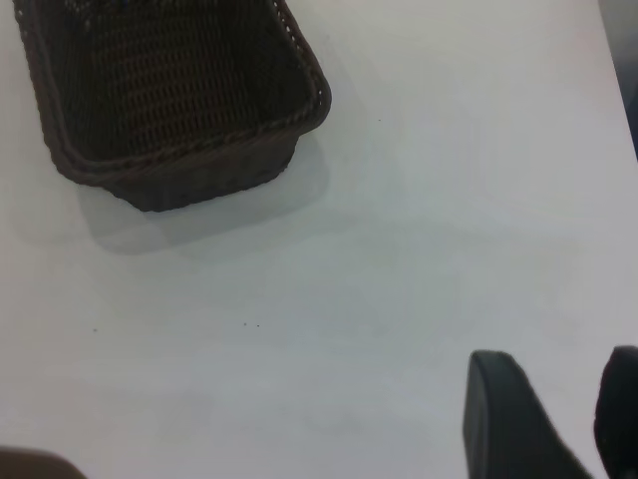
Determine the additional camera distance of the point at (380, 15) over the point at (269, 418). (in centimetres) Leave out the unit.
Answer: 21.8
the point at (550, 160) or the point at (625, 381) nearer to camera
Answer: point at (625, 381)
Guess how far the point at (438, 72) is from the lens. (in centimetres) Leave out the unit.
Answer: 60.3
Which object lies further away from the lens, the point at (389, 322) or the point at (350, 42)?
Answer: point at (350, 42)
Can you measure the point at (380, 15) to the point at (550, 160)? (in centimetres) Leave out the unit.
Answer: 23.4
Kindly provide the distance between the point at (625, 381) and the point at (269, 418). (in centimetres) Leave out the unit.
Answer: 33.1
